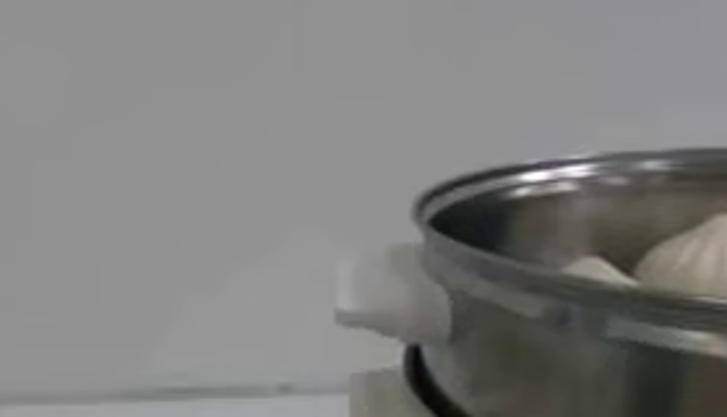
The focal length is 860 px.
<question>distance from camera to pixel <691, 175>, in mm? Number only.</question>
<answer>500</answer>
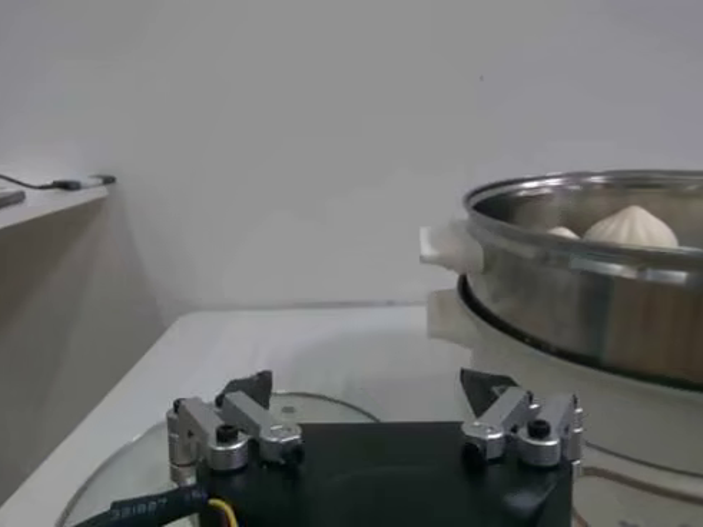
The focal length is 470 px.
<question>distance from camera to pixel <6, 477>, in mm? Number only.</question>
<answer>902</answer>
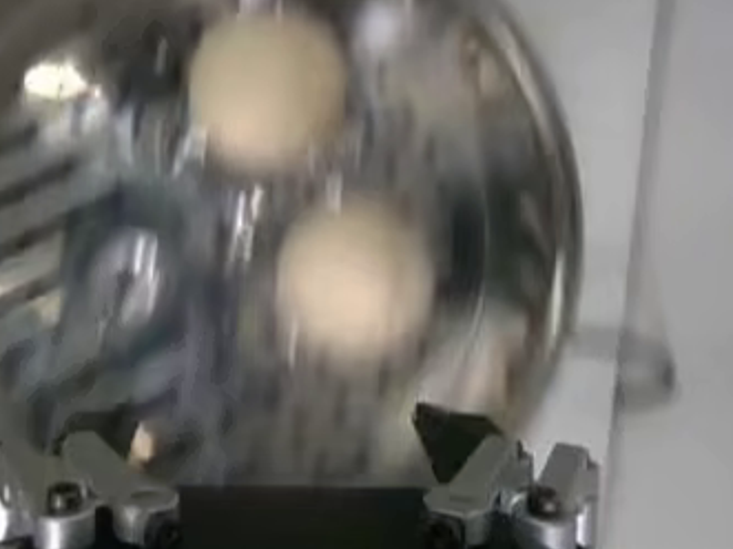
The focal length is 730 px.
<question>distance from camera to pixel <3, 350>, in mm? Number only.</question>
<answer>312</answer>
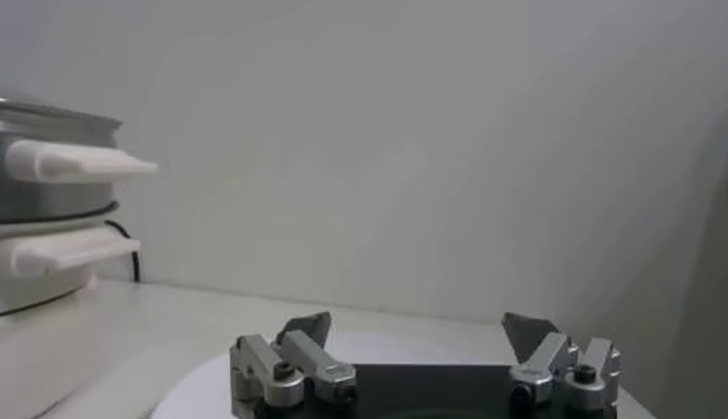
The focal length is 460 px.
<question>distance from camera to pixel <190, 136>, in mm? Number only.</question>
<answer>656</answer>
